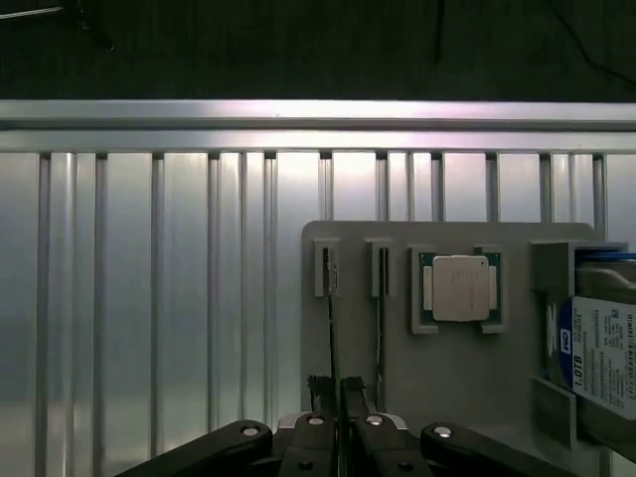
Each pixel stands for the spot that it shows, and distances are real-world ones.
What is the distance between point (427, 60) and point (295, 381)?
1.127 meters

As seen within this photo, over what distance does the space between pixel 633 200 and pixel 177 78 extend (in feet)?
3.718

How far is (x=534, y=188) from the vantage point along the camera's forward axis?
282 millimetres

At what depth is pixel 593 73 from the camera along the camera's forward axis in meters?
1.156

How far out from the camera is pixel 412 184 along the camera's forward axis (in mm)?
281

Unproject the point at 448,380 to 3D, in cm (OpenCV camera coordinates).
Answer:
(9.1, 9.4, 26.8)

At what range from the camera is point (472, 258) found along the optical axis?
0.259 meters

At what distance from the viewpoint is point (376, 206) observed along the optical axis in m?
0.279

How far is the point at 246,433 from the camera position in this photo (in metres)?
0.099

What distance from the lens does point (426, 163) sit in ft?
0.923

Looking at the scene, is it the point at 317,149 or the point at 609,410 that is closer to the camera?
the point at 609,410

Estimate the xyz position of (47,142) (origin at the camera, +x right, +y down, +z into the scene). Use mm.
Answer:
(-191, -71, 274)

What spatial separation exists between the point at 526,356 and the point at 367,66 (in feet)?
3.433

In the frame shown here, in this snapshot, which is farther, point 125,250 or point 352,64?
point 352,64

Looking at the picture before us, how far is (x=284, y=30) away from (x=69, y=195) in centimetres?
104.2

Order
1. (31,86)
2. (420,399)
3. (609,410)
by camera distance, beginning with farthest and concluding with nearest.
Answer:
(31,86), (420,399), (609,410)

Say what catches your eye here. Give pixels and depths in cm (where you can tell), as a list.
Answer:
- hard drive (601, 352): 21.5 cm
- ram (333, 329)
- square silver processor chip (459, 288): 25.8 cm
- grey holder (397, 378): 26.8 cm

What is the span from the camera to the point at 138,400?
26.9 centimetres
